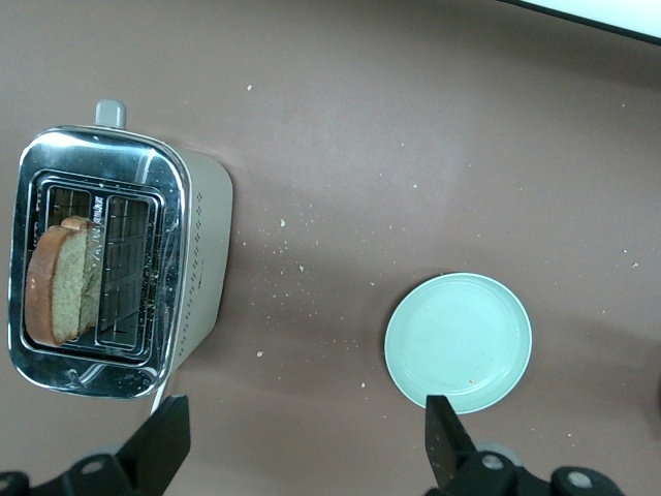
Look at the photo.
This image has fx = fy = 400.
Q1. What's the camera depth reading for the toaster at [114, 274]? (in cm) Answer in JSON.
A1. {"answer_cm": 37.3}

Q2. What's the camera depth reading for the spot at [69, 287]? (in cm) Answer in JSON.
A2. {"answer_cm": 32.9}

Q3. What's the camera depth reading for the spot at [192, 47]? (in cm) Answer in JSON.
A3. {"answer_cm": 50.0}

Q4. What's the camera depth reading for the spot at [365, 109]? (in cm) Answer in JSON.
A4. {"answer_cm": 51.4}

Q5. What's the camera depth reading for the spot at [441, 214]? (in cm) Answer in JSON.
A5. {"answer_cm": 53.4}

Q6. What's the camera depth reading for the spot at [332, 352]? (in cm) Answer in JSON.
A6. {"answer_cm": 55.8}

